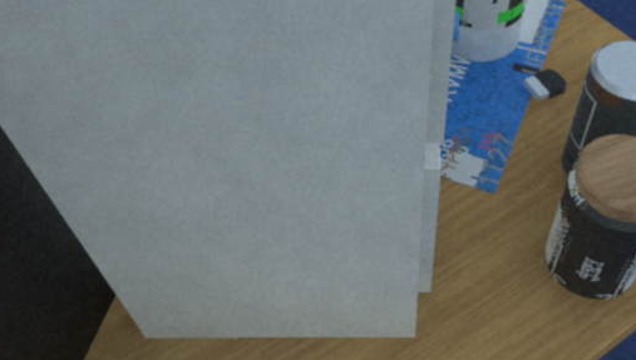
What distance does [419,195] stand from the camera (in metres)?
0.350

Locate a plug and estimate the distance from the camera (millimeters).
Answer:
(545, 84), 621 millimeters

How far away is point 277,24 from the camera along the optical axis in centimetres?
26.6

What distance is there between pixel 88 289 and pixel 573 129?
39.4 cm

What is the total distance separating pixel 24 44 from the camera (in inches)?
11.29

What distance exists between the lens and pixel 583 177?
0.420 metres

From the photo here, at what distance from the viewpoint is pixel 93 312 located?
511 mm

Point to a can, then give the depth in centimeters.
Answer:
[621, 95], 46.1 centimeters

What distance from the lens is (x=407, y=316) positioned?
464 mm

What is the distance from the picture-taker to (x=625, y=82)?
46.4 cm

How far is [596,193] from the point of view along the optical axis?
0.411 metres

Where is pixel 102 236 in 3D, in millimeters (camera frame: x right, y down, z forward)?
(-123, 32, 403)

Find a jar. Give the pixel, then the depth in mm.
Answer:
[611, 215], 411 mm

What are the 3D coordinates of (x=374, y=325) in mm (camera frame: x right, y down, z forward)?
(41, 104, 478)
